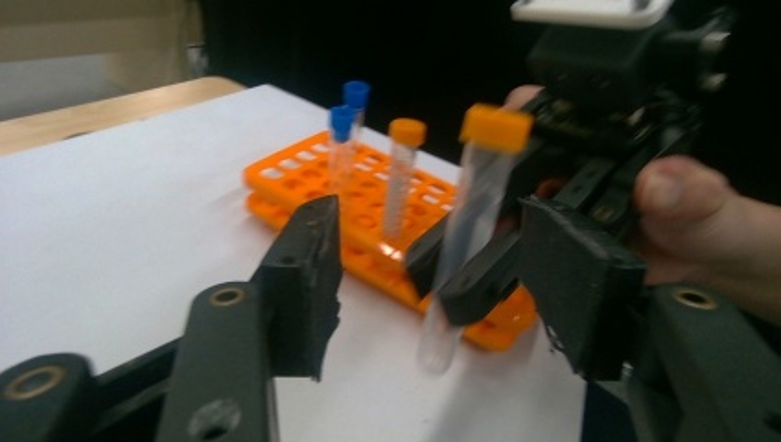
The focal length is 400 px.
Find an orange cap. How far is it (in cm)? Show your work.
Position in the image: (498, 127)
Opposite edges: (491, 147), (501, 108)
Apparent size = sqrt((501 - 491)**2 + (147 - 108)**2) = 40 px
Physical size ~ 1.3 cm
Depth = focal length * physical size / apparent size = 400 * 1.3 / 40 = 13.0 cm
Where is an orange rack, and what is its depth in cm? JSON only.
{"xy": [286, 179], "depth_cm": 31.9}
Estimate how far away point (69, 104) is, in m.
1.684
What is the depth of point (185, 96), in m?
0.544
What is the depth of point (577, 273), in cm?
8.1
